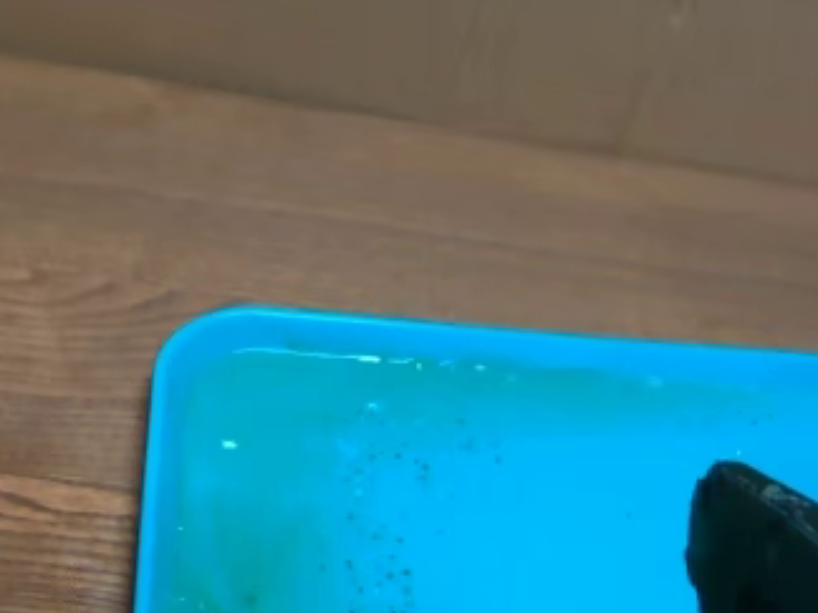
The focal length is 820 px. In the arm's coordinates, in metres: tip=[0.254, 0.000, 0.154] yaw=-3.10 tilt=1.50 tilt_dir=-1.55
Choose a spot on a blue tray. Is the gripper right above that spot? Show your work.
Blue tray: at (425, 475)
Where the gripper would land: below the image
Offset right in the image ≈ 0.085 m
Offset up in the image ≈ 0.160 m
Image right, in the arm's axes = (cos(yaw), sin(yaw)) = (cos(-3.10), sin(-3.10)) = (-0.999, -0.042)
Image up, in the arm's axes = (-sin(yaw), cos(yaw)) = (0.042, -0.999)
Move = offset right × image right + offset up × image up = 0.085 × (-0.999, -0.042) + 0.160 × (0.042, -0.999) = (-0.078, -0.163) m
New position = tip + move = (0.254, 0.000) + (-0.078, -0.163) = (0.176, -0.163) m
Distance to move = √((-0.078)² + (-0.163)²) = 0.181 m
Lined up (within 0.02 m)? 0.181 ≥ 0.02, so no
